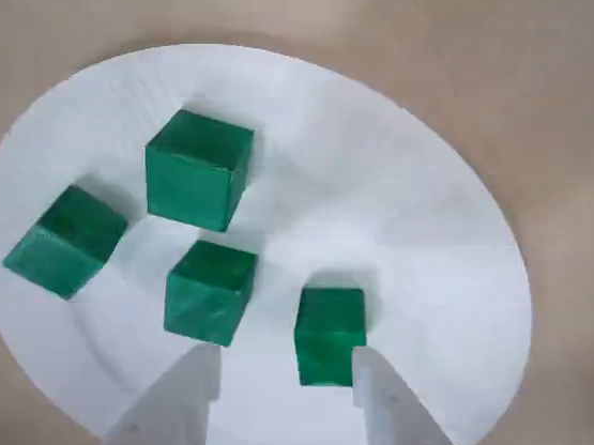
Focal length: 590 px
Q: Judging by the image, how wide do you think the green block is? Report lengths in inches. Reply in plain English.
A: Side to side, the width of the green block is about 0.7 inches.
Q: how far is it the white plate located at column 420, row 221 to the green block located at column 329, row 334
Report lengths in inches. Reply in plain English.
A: A string stretched from the white plate to the green block would measure 1.3 inches.
